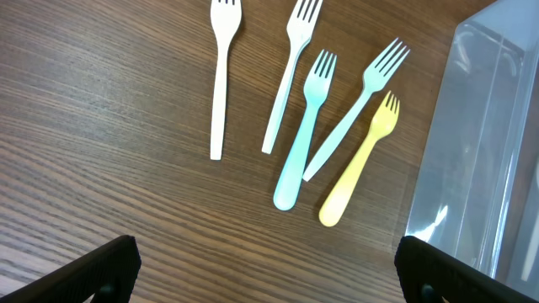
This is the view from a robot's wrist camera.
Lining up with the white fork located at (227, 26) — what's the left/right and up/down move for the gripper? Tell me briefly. Move the gripper 1.5 inches left and 2.6 inches up.
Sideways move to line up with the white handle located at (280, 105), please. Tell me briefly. From here, 0.4 inches right.
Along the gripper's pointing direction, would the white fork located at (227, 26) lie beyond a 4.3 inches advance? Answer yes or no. Yes.
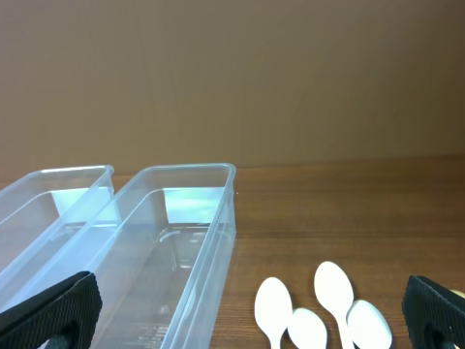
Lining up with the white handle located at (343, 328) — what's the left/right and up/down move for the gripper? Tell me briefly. Move the gripper 3.3 inches right and 7.0 inches down.
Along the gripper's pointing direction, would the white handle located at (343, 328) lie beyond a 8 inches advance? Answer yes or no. No.
